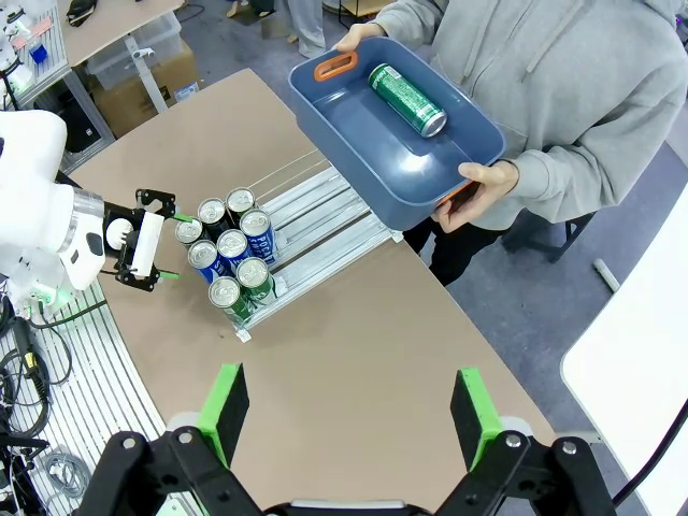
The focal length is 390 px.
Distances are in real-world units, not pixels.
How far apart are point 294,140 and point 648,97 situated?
28.94 inches

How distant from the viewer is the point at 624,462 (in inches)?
24.12

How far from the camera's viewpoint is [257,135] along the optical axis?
875 millimetres

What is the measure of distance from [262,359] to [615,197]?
68.9 centimetres

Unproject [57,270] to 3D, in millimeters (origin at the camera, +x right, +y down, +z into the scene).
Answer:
(-763, 7, 835)

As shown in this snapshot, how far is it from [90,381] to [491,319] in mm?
1571

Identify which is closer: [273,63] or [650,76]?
[650,76]

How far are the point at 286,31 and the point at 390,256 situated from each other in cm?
221.3

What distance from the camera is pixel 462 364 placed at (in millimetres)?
696

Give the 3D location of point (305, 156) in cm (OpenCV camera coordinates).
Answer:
(-8.4, -25.3, 85.4)

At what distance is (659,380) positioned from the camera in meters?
0.678

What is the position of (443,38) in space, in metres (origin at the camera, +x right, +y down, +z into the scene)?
(0.181, -0.413, 0.595)

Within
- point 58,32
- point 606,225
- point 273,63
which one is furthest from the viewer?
point 273,63

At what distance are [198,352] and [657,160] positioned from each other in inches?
120.53

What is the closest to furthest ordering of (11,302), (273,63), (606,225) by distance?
(11,302)
(606,225)
(273,63)

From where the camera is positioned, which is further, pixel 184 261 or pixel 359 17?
pixel 359 17

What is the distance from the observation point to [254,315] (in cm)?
70.3

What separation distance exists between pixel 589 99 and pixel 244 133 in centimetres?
74.2

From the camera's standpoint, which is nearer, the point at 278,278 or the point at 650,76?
the point at 650,76

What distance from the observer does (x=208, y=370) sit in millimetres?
683

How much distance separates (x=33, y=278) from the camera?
0.754 metres

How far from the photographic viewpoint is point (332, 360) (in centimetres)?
69.5

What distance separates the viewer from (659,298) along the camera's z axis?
75.3 cm
